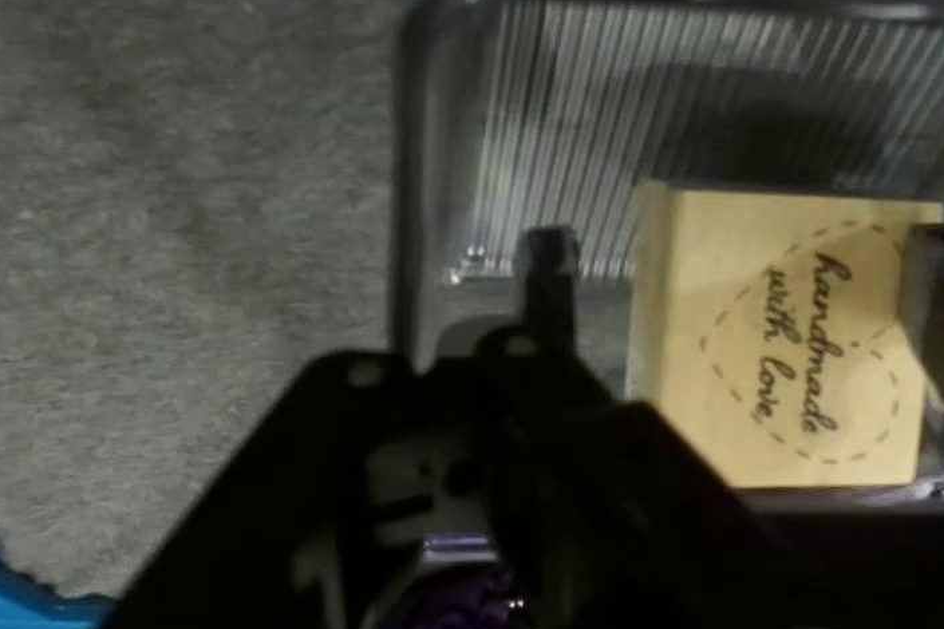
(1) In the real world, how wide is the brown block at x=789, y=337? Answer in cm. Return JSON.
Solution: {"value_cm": 4.7}
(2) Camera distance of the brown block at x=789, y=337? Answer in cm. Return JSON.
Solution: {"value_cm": 15.8}
